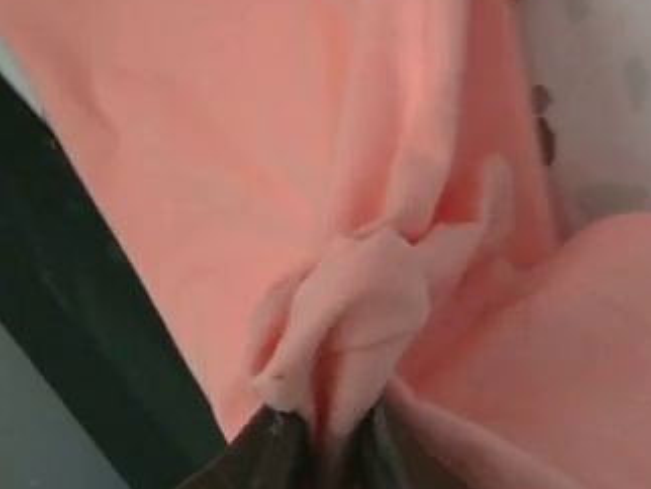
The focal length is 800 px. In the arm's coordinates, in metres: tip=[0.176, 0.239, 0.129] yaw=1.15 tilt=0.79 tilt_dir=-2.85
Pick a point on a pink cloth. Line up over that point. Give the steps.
Pink cloth: at (247, 3)
Where the gripper would land: (440, 334)
Error right in the image ≈ -0.105 m
Error up in the image ≈ 0.079 m
Image right, in the arm's axes = (cos(yaw), sin(yaw)) = (cos(1.15), sin(1.15)) = (0.408, 0.913)
Image up, in the arm's axes = (-sin(yaw), cos(yaw)) = (-0.913, 0.408)
Move = error right × image right + error up × image up = -0.105 × (0.408, 0.913) + 0.079 × (-0.913, 0.408) = (-0.115, -0.064) m
Target = tip + move = (0.176, 0.239) + (-0.115, -0.064) = (0.061, 0.175) m
Length of the move = √((-0.115)² + (-0.064)²) = 0.132 m
Lined up to begin with (within 0.02 m)? 0.132 ≥ 0.02, so no
